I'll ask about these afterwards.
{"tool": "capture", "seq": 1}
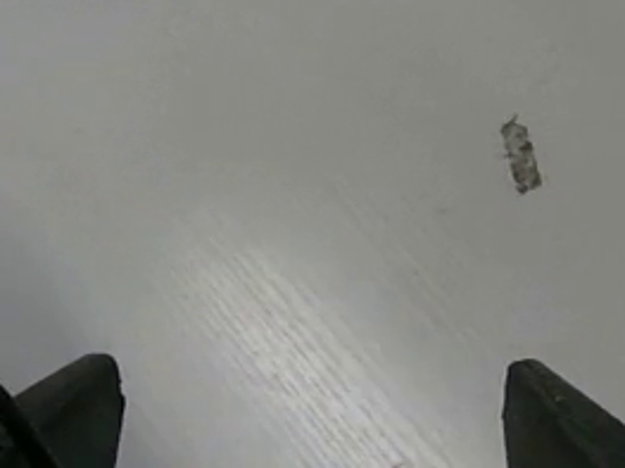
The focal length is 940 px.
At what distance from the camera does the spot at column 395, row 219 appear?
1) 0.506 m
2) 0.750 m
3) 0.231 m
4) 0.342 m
4) 0.342 m
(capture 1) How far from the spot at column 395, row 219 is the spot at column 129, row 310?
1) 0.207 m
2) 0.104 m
2) 0.104 m
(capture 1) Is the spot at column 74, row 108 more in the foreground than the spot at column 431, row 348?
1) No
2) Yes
1) No
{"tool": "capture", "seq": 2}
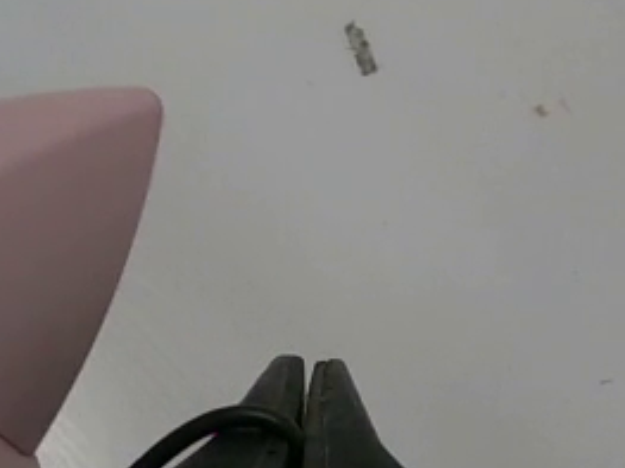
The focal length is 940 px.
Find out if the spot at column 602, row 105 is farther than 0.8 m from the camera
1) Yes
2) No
2) No
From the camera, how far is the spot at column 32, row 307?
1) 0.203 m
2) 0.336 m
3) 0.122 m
3) 0.122 m
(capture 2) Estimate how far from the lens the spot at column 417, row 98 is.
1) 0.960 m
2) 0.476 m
2) 0.476 m
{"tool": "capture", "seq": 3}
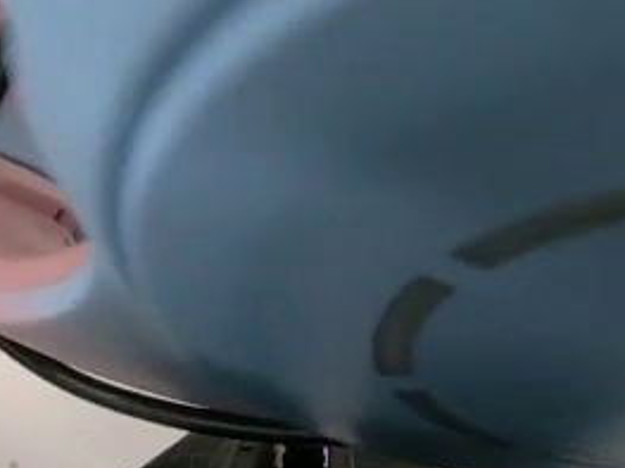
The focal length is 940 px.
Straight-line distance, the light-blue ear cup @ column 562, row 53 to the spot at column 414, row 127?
0.010 m
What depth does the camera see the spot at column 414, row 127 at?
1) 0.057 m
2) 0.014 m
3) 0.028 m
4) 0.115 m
1) 0.057 m
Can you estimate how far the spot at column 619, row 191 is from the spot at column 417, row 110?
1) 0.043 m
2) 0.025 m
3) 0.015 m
3) 0.015 m
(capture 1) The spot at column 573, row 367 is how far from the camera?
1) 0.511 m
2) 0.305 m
2) 0.305 m
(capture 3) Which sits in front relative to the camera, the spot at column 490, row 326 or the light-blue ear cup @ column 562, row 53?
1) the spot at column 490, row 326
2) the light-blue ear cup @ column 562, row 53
2) the light-blue ear cup @ column 562, row 53
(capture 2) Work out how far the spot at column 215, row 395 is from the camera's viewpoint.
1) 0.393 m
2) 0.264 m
1) 0.393 m
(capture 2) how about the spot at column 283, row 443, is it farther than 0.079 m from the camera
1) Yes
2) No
1) Yes
